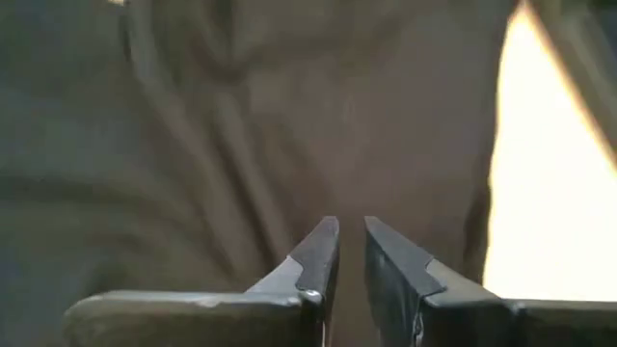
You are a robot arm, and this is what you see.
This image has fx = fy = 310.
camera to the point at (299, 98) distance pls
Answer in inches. roughly 8.2 in
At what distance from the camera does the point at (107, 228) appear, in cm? roughly 19.9 cm
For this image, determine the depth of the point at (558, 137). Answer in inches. roughly 7.5 in
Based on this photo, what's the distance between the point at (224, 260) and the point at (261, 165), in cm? roughly 6.3 cm
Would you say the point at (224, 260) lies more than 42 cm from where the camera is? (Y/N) N
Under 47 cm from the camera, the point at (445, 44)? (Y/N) Y
